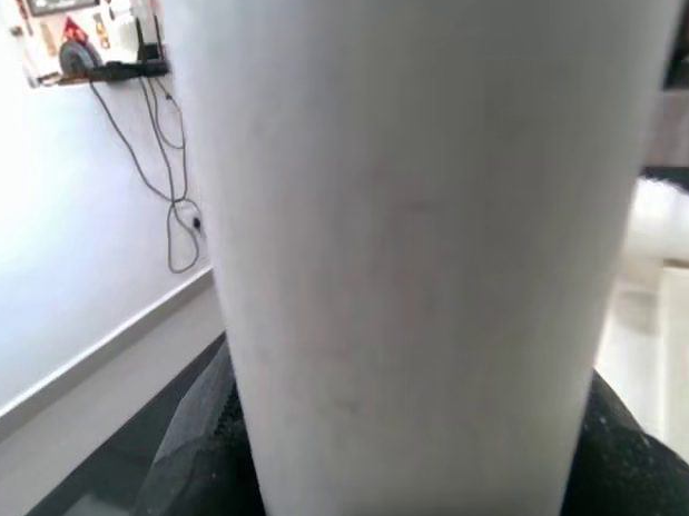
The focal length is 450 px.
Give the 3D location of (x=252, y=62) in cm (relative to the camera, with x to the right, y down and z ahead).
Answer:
(-0.9, -1.9, 4.3)

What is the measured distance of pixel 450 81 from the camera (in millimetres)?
41

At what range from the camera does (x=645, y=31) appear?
4.2 centimetres

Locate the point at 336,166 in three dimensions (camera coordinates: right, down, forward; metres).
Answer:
(-0.001, -0.009, 0.045)

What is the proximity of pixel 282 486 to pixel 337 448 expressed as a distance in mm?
10

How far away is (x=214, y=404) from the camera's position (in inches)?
2.55

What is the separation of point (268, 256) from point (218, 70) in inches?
0.80

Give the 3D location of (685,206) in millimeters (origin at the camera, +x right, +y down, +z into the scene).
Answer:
(201, -31, 262)

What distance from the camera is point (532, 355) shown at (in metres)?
0.053

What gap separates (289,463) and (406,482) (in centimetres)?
1.5

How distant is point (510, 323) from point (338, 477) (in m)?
0.029

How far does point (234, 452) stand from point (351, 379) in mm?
21

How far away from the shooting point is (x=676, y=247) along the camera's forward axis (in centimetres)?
26.3

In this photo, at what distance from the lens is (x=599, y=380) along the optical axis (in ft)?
0.223

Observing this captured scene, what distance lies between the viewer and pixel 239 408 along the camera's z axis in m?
0.064

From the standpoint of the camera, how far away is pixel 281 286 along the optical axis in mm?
52

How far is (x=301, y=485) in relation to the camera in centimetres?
5.7
